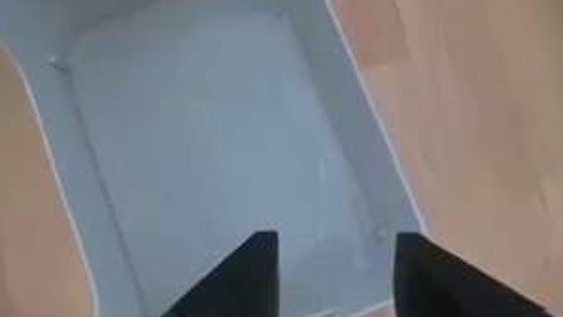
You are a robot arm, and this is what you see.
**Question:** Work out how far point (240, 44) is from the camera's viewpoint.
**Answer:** 332 mm

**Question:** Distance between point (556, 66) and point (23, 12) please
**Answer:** 275 mm

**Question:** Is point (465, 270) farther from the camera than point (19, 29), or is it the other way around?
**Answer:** Point (19, 29)

